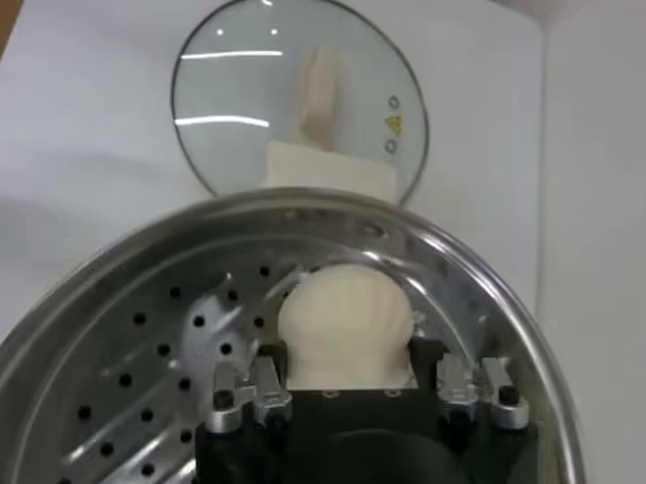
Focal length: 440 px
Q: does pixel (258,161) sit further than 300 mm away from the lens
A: yep
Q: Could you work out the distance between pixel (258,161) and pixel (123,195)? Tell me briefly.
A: Straight line: 134 mm.
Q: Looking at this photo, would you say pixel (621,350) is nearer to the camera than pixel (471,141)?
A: yep
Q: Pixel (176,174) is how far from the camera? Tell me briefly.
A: 426 mm, roughly.
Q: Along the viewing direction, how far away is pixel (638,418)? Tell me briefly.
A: It's roughly 391 mm from the lens.
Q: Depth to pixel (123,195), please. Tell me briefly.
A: Maybe 409 mm.
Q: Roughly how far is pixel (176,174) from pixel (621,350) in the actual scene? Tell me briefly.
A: About 474 mm apart.
